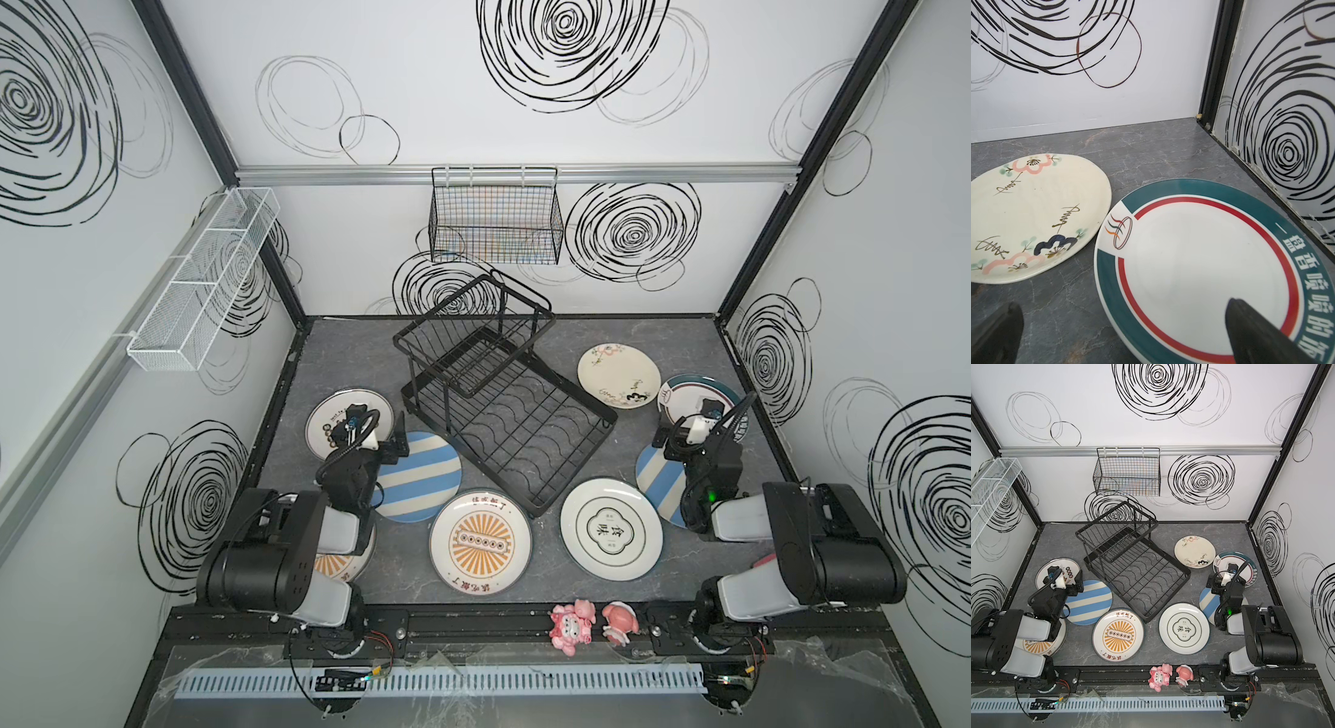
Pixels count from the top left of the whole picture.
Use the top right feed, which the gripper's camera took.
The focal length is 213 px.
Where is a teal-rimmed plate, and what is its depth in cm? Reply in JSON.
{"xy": [1187, 263], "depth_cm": 20.3}
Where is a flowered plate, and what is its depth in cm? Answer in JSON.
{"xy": [1023, 224], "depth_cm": 24.9}
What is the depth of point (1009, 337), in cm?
8.4
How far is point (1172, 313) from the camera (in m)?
0.172
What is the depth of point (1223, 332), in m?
0.159
